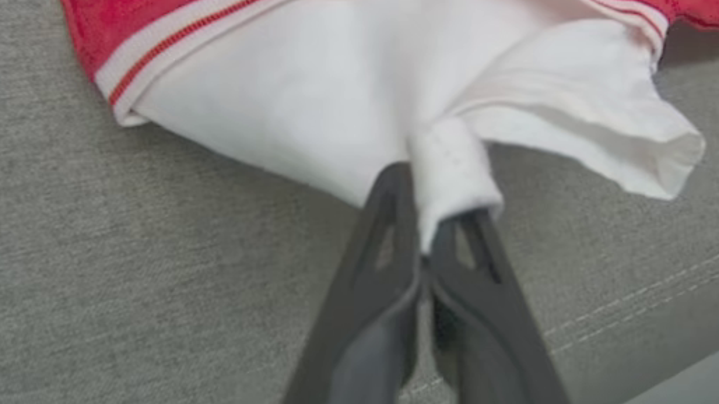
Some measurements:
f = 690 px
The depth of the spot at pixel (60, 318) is 16.2 cm.
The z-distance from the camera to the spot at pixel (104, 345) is 16.4 cm.
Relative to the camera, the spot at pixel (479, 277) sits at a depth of 8.1 cm.
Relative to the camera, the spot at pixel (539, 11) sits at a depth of 16.5 cm.
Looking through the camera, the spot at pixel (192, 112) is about 15.7 cm away.
